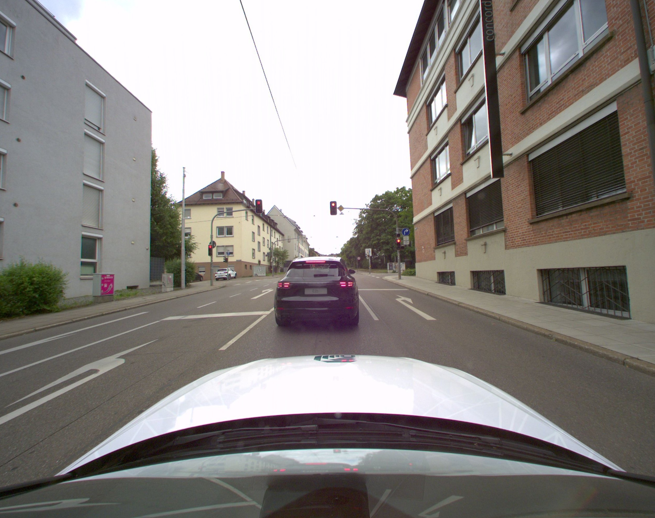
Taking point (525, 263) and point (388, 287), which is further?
point (388, 287)

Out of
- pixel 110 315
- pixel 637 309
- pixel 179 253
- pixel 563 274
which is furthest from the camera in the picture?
pixel 179 253

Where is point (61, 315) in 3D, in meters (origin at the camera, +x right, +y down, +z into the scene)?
(-9.12, 1.92, 8.81)

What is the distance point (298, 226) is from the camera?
76.4 m

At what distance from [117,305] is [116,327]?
4.95 m

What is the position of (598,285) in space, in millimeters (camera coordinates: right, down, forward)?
(6750, 663, 6217)

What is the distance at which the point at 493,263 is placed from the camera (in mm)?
10092

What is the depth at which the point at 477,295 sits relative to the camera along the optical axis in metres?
9.60

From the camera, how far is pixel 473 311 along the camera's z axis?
7481 millimetres

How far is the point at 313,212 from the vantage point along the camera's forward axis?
25.4 meters

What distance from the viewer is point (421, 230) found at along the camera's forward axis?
60.0 ft

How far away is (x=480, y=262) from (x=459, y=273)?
6.49 ft

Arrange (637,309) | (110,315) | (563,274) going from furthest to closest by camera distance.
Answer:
(110,315)
(563,274)
(637,309)

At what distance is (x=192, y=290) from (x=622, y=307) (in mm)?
18857

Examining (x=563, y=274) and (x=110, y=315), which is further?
(x=110, y=315)

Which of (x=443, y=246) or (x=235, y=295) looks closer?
(x=235, y=295)

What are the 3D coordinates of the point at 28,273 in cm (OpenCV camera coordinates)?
(-1018, 48, 876)

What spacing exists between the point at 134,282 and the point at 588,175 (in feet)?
72.6

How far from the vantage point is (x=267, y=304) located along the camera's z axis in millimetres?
9251

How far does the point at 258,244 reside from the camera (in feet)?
150

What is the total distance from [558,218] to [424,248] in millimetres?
10705

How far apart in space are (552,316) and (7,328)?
46.8 ft

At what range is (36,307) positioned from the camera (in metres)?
8.93
